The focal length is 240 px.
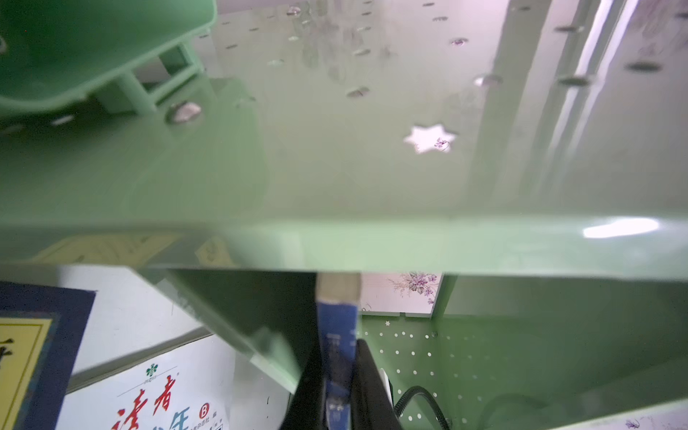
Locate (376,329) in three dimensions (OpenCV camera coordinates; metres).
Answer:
(0.067, 0.222, 0.509)

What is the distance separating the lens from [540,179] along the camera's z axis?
4.2 centimetres

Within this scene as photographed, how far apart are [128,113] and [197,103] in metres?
0.019

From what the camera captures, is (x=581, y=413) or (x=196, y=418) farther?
(x=196, y=418)

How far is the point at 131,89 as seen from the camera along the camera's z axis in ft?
0.206

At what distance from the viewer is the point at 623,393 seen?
0.346 feet

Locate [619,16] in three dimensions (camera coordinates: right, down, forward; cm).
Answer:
(8.5, -5.7, 7.6)

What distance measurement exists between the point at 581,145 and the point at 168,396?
26.9 centimetres

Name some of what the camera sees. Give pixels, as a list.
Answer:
- small green cup [72, 47]

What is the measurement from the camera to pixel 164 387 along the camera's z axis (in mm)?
183

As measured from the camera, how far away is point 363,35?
0.322 ft

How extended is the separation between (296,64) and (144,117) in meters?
0.049

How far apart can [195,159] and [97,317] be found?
0.163 meters

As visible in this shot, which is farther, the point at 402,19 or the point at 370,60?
the point at 402,19

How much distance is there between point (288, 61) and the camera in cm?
8.7

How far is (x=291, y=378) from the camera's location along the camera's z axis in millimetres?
112

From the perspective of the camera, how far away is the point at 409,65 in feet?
0.244

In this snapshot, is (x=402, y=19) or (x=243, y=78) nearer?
(x=243, y=78)
